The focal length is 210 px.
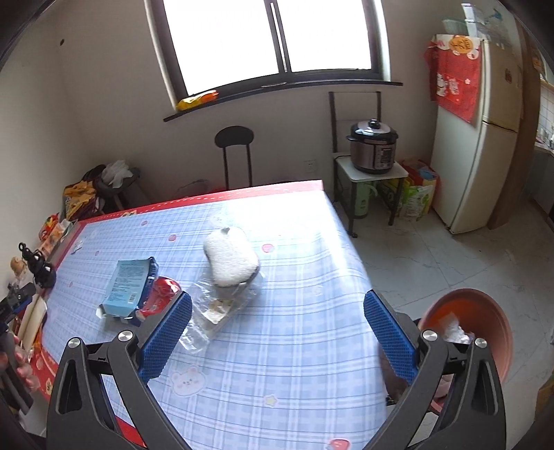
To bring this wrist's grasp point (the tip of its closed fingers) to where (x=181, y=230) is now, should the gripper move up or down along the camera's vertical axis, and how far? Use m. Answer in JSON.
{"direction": "up", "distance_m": 0.037}

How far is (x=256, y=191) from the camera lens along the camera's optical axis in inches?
23.60

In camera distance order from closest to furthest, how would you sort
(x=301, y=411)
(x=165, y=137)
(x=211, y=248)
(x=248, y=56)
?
(x=301, y=411), (x=211, y=248), (x=248, y=56), (x=165, y=137)

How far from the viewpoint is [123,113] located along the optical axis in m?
1.002

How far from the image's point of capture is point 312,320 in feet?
0.987

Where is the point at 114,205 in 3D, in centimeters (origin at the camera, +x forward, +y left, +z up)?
(115.1, 111.3, 17.3)

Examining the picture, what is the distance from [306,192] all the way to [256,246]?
20.8cm

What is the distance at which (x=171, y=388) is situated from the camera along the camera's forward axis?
0.244 m

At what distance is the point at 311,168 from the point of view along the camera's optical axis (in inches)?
57.84

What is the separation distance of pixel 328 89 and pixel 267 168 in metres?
0.686

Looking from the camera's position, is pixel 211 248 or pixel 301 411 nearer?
pixel 301 411

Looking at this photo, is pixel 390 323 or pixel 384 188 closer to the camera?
pixel 390 323

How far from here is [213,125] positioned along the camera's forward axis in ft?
3.884

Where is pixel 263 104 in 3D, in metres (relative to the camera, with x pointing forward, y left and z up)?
(1.132, 0.074, 0.761)

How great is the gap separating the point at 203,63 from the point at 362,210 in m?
1.482

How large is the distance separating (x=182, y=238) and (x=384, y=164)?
1.049m

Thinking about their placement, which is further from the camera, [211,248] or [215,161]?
[215,161]

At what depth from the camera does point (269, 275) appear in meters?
0.386

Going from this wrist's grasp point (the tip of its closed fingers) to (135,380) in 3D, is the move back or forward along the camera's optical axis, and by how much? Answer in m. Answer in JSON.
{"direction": "back", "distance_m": 0.086}

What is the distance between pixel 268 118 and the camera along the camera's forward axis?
3.921ft

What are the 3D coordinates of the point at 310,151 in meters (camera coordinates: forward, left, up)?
(1.376, -0.236, 0.536)

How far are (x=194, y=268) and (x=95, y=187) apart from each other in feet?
4.070

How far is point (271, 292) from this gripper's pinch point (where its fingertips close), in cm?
24.1

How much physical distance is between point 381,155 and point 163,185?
1467mm

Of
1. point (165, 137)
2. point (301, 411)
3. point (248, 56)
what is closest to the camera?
point (301, 411)

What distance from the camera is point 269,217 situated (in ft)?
1.652

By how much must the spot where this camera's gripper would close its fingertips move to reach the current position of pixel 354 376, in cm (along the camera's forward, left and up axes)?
(7.7, -9.6, -14.6)
